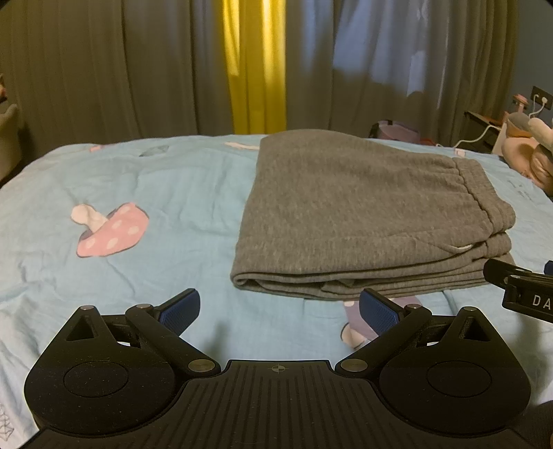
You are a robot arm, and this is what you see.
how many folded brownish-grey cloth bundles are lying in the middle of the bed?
there's one.

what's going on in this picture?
a folded brownish-grey cloth lies on a light blue sheet with pink patches, with dark curtains and a bright yellow strip behind it and black gripper parts in the foreground.

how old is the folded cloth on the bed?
i can't tell its age from a photo.

What's the distance from my viewpoint to the bed at 138,214 in cm? Number only.
32.8

